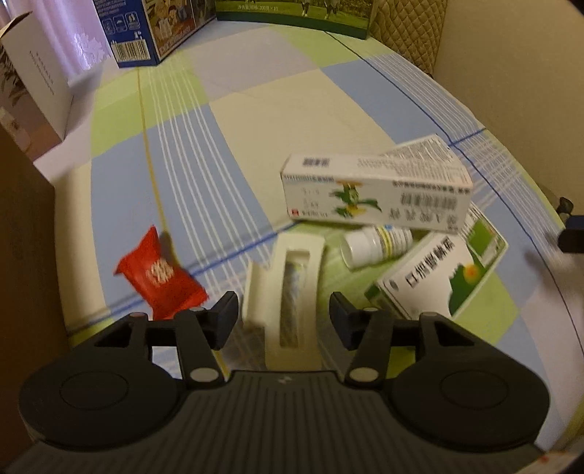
distance from the red packet at (157, 279) to the cream plastic holder at (288, 295) is roughly 8.7 cm
Of pixel (356, 325) and the medicine boxes at (376, 191), the one with the larger depth is the medicine boxes at (376, 191).
The distance from the camera to pixel (211, 385) is 5.7 cm.
The range from the camera to the red packet at (157, 279) is 16.1 cm.
Of pixel (371, 343) and pixel (70, 290), the one sitting further away is pixel (70, 290).
The distance between the lens and the cream plastic holder at (288, 295) is 17.3 cm.
Ranking pixel (426, 286) and pixel (513, 282) by depth, the farther comes out as pixel (513, 282).
